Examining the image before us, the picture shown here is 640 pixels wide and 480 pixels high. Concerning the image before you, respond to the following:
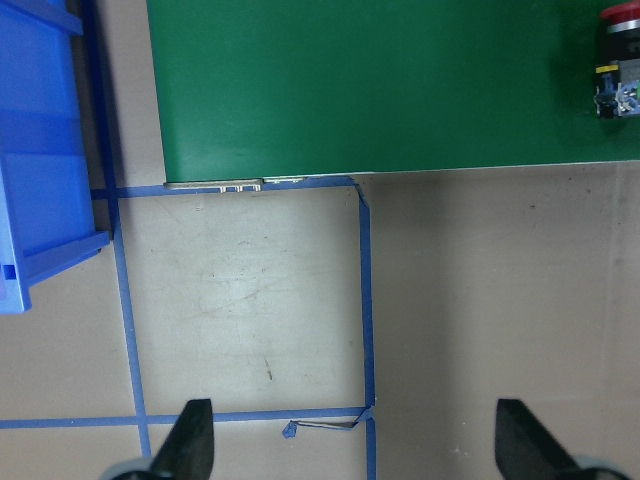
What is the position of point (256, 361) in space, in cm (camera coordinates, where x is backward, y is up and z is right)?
(-47.5, -12.2, -6.8)

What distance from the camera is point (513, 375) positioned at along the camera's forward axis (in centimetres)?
47.5

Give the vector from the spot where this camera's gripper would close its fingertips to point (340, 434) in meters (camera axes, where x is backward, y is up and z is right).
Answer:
(-0.329, -0.146, 0.006)

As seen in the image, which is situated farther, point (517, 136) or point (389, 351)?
point (389, 351)

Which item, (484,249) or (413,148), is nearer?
(413,148)

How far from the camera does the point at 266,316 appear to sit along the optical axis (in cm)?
46.5

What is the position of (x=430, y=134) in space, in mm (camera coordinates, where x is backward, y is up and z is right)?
(-360, 83, 84)

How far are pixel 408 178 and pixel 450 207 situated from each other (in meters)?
0.05

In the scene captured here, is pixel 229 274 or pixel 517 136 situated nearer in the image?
pixel 517 136

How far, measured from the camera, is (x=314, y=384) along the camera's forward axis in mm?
479

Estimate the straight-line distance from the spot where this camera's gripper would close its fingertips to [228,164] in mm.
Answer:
253

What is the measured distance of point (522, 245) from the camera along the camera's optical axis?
45.0 centimetres

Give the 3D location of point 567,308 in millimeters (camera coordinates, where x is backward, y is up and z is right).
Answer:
(-461, -66, 244)

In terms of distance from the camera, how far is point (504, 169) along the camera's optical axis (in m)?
0.44

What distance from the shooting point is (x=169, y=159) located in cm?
36.7

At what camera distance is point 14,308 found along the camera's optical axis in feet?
1.04

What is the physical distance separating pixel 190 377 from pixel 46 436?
0.567 feet

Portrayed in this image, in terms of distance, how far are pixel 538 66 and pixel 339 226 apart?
0.696 feet

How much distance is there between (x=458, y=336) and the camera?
468 millimetres

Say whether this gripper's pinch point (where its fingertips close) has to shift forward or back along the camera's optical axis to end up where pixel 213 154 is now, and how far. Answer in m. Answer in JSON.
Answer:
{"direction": "forward", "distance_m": 0.205}

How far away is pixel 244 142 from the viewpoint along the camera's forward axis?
1.193 ft

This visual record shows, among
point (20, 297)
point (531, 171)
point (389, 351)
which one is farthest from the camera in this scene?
point (389, 351)

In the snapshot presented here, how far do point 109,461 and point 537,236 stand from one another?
0.50 m

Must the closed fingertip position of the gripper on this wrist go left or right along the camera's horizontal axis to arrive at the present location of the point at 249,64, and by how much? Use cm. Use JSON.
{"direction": "left", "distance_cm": 6.8}

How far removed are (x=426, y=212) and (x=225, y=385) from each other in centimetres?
26.9

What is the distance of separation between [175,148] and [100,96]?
122 mm

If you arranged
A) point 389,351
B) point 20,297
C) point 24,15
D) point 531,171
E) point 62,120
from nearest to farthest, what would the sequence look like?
point 20,297 → point 24,15 → point 62,120 → point 531,171 → point 389,351
